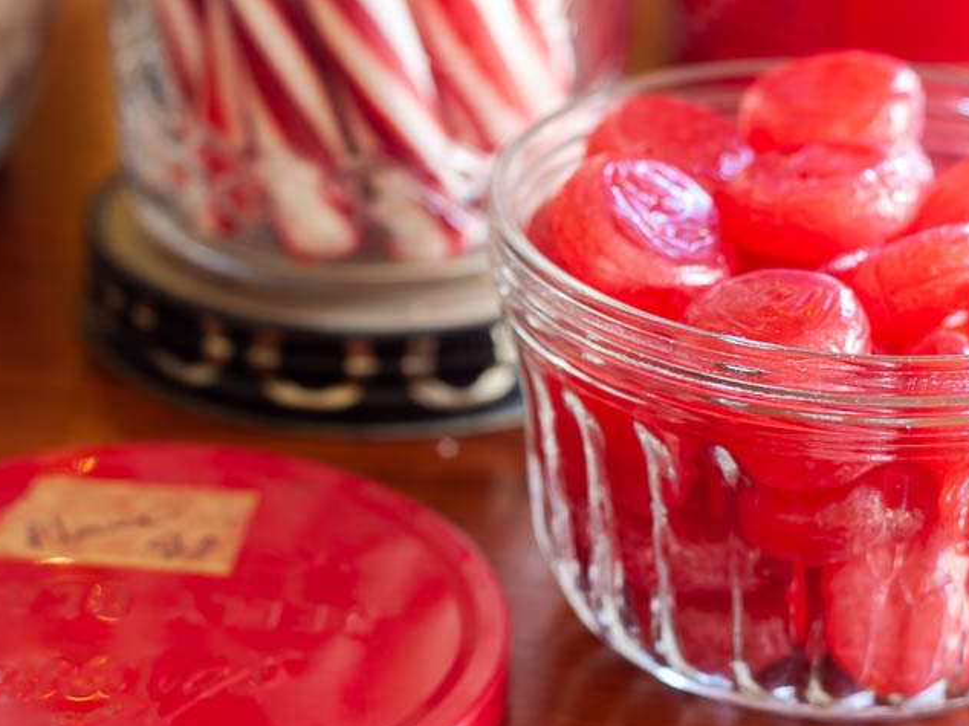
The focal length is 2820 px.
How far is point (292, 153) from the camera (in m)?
0.401
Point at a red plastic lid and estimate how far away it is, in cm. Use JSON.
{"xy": [139, 659], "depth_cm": 35.3}
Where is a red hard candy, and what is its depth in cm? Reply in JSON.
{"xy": [839, 515], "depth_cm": 32.9}
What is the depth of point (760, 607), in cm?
33.9
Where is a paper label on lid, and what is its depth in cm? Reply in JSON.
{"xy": [126, 526], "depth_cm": 37.9}
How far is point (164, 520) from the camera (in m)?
0.381
